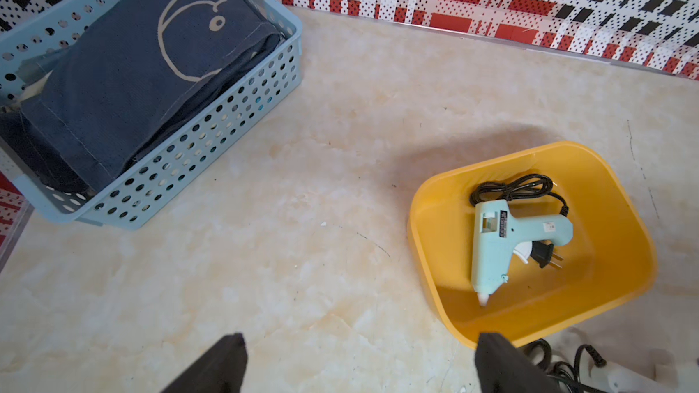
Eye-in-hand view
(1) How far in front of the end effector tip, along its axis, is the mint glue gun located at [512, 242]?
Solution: 187 millimeters.
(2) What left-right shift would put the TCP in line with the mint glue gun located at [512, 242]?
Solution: Around 169 millimeters right.
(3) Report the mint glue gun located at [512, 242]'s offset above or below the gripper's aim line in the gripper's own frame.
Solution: You'd move 98 millimeters down.
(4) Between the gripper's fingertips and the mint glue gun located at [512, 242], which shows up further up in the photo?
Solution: In the photo, the mint glue gun located at [512, 242] appears further up.
